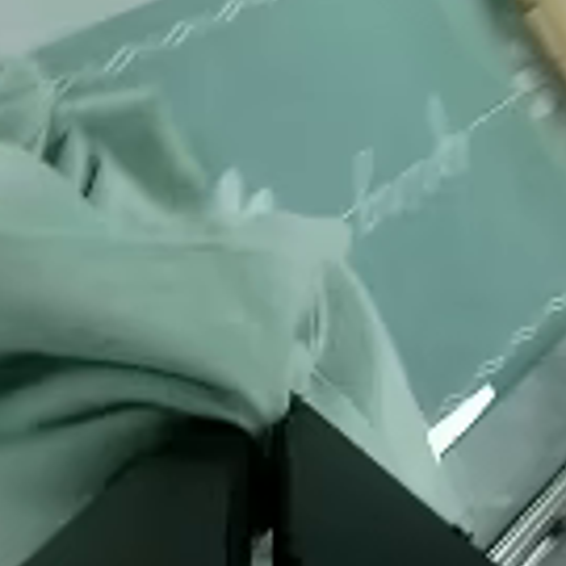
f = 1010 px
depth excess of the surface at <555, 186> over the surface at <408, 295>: 0.085 m.
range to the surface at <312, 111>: 0.512 m.
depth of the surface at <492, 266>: 0.565 m.
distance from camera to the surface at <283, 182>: 0.492 m.
